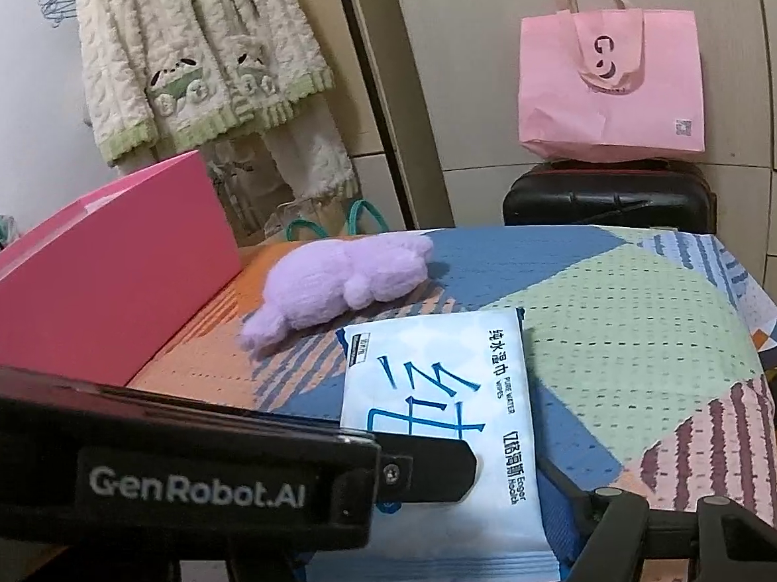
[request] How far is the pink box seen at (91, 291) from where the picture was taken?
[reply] 0.250 m
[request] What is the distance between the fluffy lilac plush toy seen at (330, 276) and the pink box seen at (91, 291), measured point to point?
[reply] 0.156 m
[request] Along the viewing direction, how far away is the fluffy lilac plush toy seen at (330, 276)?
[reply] 0.258 m
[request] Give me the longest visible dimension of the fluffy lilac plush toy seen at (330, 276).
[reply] 0.103 m
